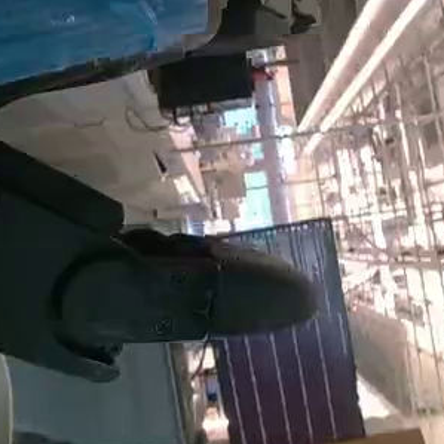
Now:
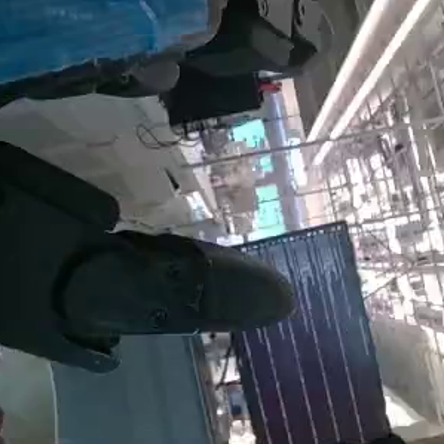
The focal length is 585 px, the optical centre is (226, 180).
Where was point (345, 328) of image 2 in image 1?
[323, 325]
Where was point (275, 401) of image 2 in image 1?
[250, 394]
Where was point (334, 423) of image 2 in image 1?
[308, 419]
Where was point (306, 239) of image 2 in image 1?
[290, 233]
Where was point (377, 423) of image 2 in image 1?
[351, 422]
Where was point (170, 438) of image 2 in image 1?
[140, 430]
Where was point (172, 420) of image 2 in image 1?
[144, 412]
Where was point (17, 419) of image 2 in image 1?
out of view
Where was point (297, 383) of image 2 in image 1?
[273, 377]
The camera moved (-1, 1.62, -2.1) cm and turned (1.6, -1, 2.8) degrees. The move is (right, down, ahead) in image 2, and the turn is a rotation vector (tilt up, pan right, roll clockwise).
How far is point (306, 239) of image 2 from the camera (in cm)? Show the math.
Same point in image 1: (290, 233)
Lens distortion: small
Corrected for the turn = (290, 233) rotated by (-1.6, 1, -2.8) degrees = (303, 246)
Parallax in y = 246 - 239 = 7 px, too small to triangulate
Depth ≈ 152.2 cm
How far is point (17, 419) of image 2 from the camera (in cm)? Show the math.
Same point in image 1: out of view, so can't triangulate
Depth ≈ 41.4 cm
